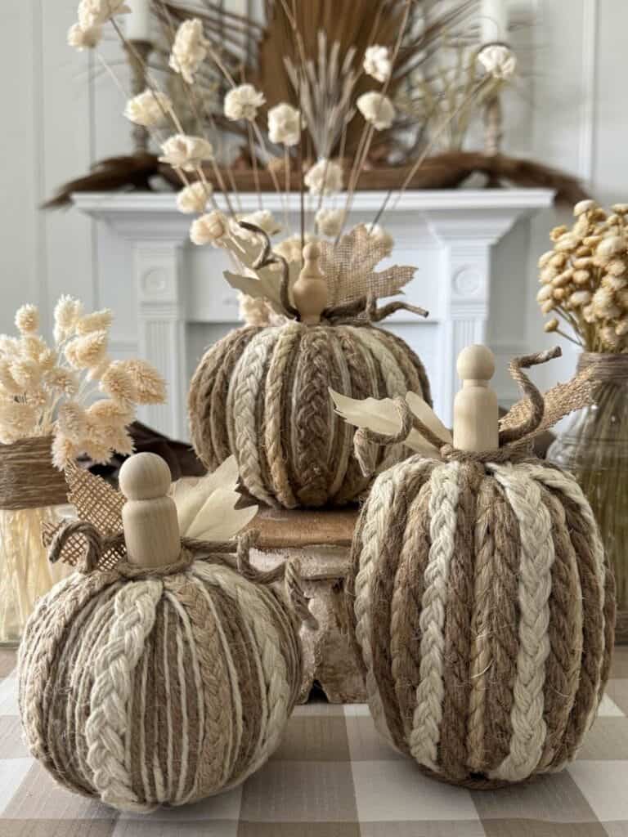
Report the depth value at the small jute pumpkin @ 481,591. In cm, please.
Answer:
~74.1 cm
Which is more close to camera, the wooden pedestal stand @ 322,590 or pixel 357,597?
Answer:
pixel 357,597
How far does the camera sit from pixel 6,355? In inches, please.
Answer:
~37.2 in
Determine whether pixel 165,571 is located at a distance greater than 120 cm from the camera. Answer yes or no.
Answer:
no
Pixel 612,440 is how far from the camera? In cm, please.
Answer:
~100.8 cm
